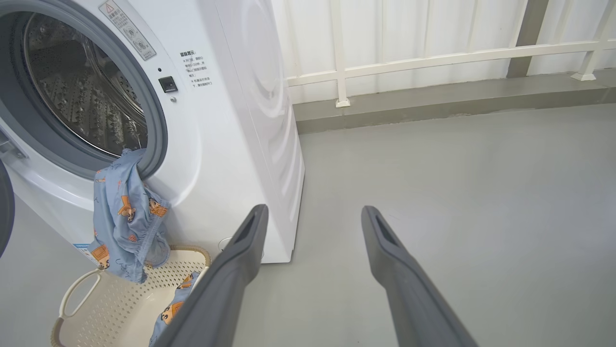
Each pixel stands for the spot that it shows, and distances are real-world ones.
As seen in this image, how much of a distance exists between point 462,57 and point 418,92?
0.231 m

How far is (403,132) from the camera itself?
104.9 centimetres

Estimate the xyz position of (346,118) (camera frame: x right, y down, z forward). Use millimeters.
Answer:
(196, -355, 1134)

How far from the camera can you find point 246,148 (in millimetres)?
387

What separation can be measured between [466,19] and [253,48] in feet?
3.656

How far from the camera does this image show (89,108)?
64.1 cm

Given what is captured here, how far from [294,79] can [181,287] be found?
40.50 inches

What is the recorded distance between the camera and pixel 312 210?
29.75 inches

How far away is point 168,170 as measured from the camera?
17.72 inches

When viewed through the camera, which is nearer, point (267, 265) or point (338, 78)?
point (267, 265)

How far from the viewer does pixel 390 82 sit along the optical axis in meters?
1.262

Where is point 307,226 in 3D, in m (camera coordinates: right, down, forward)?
(0.006, 0.103, 0.705)

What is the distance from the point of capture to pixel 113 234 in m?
0.444

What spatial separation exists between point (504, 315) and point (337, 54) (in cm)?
112.1

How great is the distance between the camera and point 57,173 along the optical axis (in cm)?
47.8

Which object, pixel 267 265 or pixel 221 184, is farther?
pixel 267 265

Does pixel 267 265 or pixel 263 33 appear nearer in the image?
pixel 263 33
